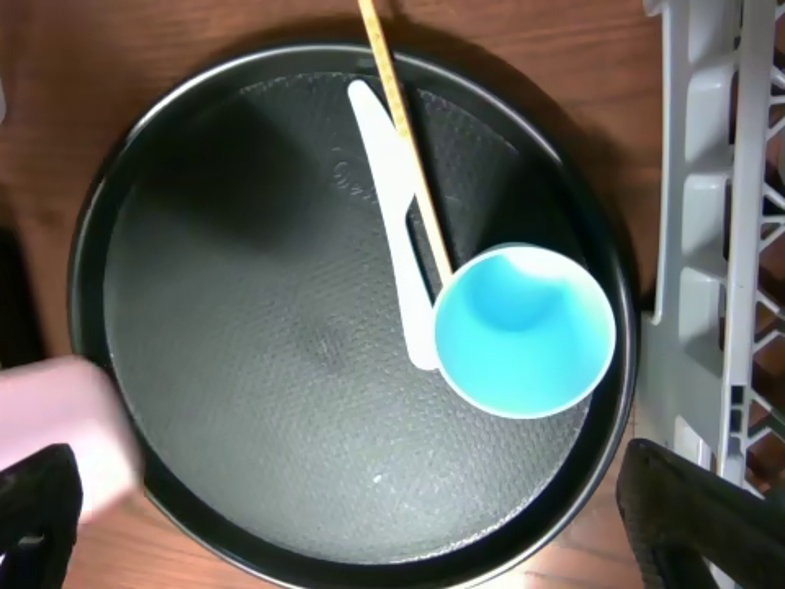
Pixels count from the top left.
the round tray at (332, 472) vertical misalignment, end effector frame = 0.193 m down
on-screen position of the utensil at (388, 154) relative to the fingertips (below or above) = above
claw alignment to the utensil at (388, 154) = 0.021 m to the right; 0.017 m up
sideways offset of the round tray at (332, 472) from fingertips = 0.012 m to the left
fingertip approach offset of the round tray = 0.208 m
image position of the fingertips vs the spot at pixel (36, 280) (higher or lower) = lower
